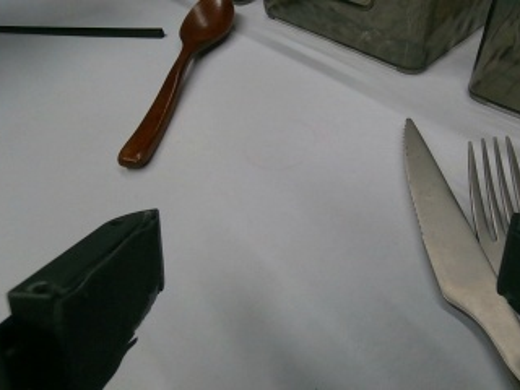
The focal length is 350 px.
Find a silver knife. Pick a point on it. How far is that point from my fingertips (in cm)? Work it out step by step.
Where the fingertips would meet: pixel (321, 215), depth ≈ 11.2 cm
Silver knife: pixel (465, 275), depth ≈ 12.9 cm
Forward = object depth - fingertip depth = 12.9 - 11.2 = 1.7 cm
Right of the fingertips ≈ 5.4 cm
Down from the fingertips ≈ 2.3 cm
Total distance = √(forward² + right² + down²) = √(1.7² + 5.4² + 2.3²) = 6.1 cm
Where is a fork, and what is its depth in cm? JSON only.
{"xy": [491, 215], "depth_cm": 14.6}
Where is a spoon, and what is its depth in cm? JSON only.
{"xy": [207, 25], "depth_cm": 25.9}
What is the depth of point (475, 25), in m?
0.226
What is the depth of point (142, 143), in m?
0.194
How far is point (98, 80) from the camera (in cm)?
25.7
